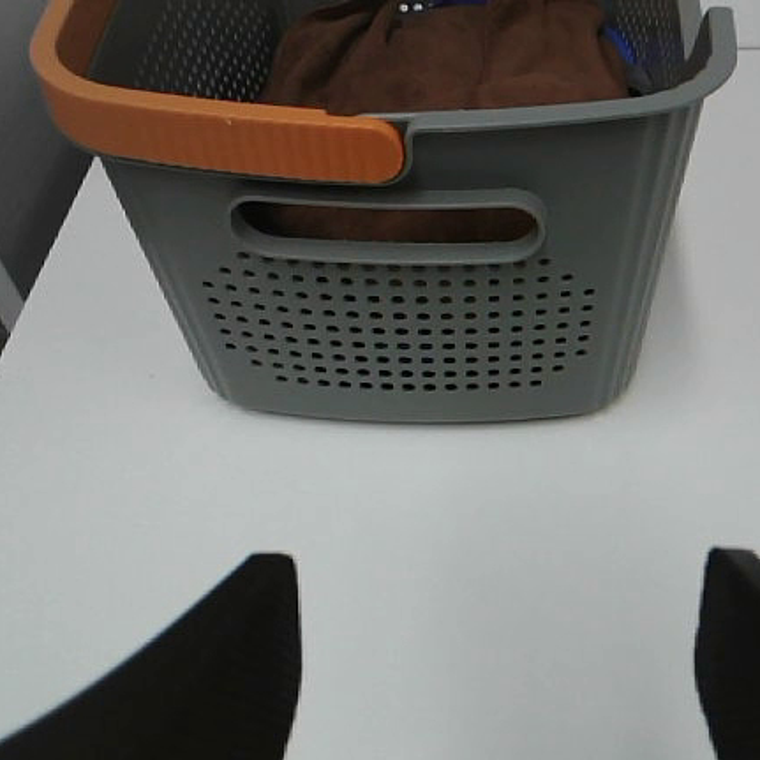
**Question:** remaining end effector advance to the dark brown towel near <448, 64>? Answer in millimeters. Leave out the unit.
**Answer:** 417

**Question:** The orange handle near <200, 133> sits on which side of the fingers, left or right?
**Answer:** left

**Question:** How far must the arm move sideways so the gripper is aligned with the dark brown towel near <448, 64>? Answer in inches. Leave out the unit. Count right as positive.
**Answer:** -0.8

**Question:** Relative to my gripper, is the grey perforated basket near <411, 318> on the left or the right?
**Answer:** left

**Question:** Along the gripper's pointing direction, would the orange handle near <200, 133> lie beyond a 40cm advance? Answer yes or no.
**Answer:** No.

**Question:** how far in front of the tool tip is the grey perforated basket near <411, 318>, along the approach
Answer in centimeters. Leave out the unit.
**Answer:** 26.0

